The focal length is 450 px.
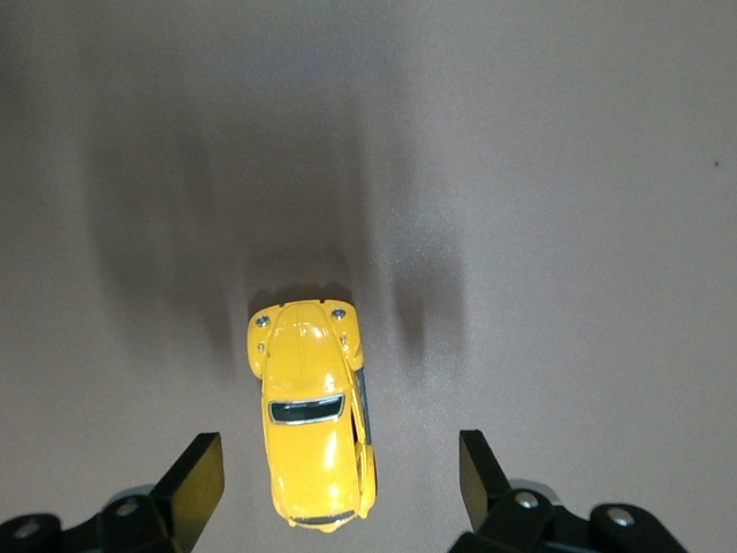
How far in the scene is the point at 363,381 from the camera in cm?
19.5

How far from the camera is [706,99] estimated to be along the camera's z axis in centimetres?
18.6

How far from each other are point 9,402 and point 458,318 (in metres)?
0.21

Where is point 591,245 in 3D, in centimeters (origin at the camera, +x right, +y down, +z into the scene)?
(9.8, -1.4, 19.7)

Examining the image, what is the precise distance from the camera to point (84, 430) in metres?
0.20

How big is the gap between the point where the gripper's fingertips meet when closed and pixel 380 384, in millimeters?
46

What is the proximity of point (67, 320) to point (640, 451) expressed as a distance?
10.81 inches

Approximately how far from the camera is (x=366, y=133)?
185mm

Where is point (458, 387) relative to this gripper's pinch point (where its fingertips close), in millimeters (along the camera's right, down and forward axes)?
(51, -9, 43)

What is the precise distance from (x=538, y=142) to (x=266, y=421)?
157 mm

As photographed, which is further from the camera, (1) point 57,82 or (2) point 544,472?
(2) point 544,472

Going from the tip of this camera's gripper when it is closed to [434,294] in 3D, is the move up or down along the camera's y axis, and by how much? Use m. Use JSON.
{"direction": "up", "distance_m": 0.053}

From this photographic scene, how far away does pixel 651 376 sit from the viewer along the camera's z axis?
0.683 feet

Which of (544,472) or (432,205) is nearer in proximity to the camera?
(432,205)

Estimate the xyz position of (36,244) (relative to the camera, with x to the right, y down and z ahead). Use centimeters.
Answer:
(-14.3, -1.4, 18.8)

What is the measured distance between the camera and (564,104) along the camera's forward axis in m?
0.18

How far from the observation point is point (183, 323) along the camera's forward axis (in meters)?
0.20

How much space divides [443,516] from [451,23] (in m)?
0.23

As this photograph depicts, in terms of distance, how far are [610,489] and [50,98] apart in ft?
1.01

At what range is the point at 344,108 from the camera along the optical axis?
0.600 feet

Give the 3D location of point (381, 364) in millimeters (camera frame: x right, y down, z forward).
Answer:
(5, 39, 204)

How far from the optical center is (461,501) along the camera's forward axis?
0.719 ft

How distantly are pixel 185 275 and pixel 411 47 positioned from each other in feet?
0.44

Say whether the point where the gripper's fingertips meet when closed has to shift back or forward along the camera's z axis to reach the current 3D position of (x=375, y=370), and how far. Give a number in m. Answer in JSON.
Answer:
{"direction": "forward", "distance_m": 0.040}

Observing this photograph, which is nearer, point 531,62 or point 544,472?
point 531,62
